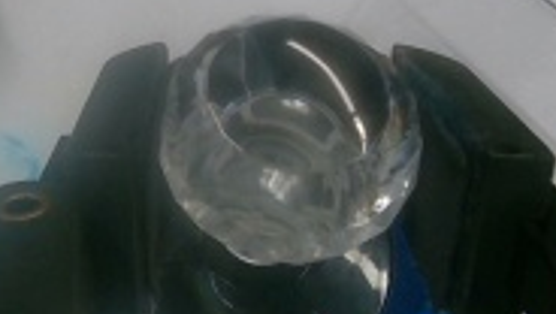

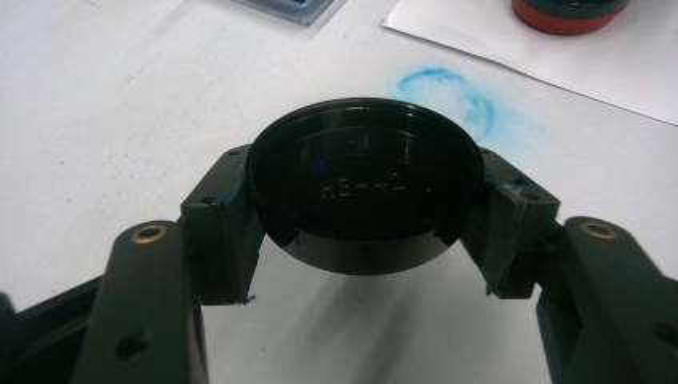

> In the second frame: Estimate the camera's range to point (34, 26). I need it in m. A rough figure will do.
Around 0.23m
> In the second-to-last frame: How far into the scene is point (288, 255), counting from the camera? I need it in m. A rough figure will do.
Around 0.08m
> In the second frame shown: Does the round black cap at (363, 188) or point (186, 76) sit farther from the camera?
Point (186, 76)
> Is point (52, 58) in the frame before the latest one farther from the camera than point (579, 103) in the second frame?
Yes
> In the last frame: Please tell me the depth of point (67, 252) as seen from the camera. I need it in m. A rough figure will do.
Around 0.15m
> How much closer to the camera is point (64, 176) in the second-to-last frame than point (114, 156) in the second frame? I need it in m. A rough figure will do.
0.09m
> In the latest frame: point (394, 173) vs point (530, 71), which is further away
Point (530, 71)
